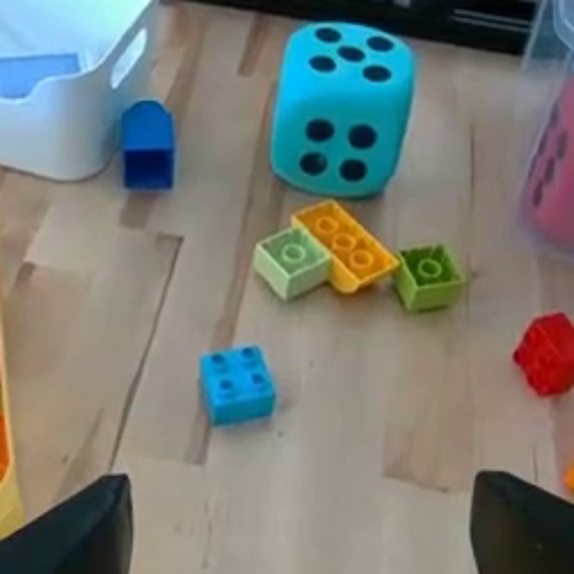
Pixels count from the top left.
Q: To grab the blue block @ <238, 387> from the side while staying clear of the teal die @ <344, 94>, approach from its left or right side, camera's view?
A. right
B. left
A: B
Q: Suppose the image were accidentally flipped top-to-bottom. On which side of centre would the red block @ <552, 355> then be, left or right?
A. left
B. right
A: B
Q: Of the red block @ <552, 355> or the blue block @ <238, 387>, which one would someone be wrong to call the one on the right in this photo?
A. the blue block
B. the red block
A: A
